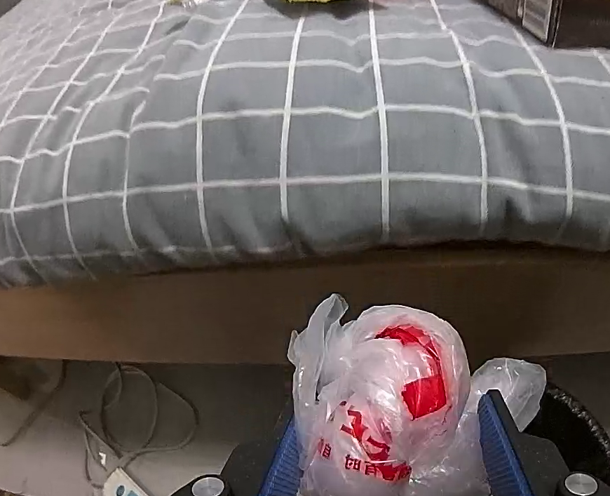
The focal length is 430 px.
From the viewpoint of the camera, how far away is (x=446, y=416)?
0.093 m

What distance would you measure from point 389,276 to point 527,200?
0.111 meters

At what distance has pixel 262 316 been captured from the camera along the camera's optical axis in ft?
1.094

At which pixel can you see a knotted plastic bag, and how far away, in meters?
(379, 405), 0.089 meters

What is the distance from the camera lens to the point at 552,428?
0.361 metres

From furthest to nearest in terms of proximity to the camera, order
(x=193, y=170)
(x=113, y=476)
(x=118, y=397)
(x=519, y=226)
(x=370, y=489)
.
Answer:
(x=118, y=397) > (x=113, y=476) > (x=193, y=170) > (x=519, y=226) > (x=370, y=489)

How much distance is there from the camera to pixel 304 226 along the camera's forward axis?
216mm

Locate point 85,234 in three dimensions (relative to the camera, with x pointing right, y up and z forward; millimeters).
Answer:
(-137, 12, 243)

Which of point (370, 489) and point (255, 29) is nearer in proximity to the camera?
point (370, 489)

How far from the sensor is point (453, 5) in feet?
0.933

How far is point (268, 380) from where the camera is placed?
26.56 inches

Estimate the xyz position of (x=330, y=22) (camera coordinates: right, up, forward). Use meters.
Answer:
(0.010, 0.151, 0.261)

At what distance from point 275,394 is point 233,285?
41.2cm

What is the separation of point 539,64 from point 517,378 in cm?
18.7

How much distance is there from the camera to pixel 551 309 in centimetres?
29.8

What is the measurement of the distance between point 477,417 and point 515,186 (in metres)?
0.135

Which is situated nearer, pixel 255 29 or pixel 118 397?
pixel 255 29

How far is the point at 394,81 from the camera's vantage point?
213mm
